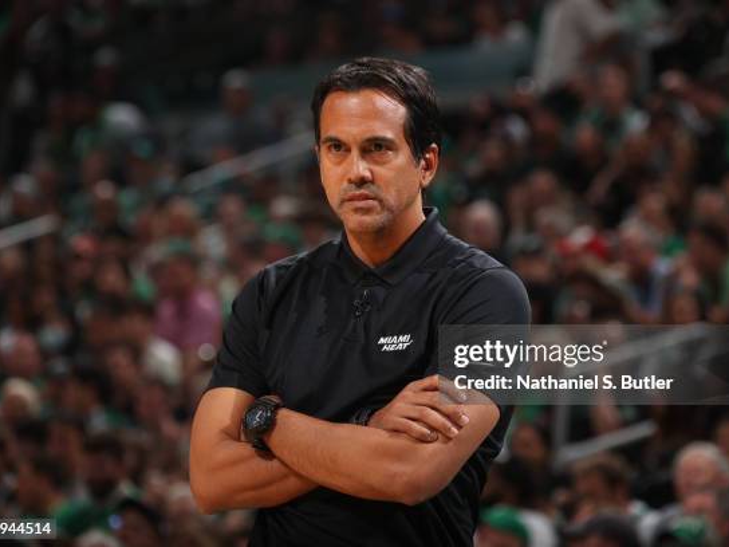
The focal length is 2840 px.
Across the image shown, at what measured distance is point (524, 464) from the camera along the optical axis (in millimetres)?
12203

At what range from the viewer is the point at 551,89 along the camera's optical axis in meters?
21.2

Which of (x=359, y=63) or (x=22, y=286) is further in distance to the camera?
(x=22, y=286)

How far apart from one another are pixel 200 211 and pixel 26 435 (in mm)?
7794

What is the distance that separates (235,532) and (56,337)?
638 centimetres

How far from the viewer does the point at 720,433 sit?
1141cm

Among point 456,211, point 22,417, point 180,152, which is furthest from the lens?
point 180,152

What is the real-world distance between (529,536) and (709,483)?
2.58 ft

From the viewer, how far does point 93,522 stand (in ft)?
42.3

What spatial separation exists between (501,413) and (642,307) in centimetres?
934

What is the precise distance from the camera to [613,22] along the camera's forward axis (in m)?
21.3

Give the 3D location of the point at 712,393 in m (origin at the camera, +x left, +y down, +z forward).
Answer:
(-0.89, 0.31, 7.31)

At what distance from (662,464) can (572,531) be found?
172 cm

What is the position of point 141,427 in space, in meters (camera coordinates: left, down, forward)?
(1.19, 0.82, 15.19)

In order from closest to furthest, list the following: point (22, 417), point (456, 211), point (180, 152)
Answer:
point (22, 417) < point (456, 211) < point (180, 152)

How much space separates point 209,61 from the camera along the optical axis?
29.5m

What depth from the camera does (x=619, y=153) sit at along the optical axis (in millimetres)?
17484

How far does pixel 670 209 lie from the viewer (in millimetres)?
16266

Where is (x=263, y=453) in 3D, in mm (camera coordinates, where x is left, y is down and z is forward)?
(198, 353, 5566)

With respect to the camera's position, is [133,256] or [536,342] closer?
[536,342]

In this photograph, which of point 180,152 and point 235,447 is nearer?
point 235,447

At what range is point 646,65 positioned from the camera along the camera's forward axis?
2083 centimetres

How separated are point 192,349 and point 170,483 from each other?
325 centimetres
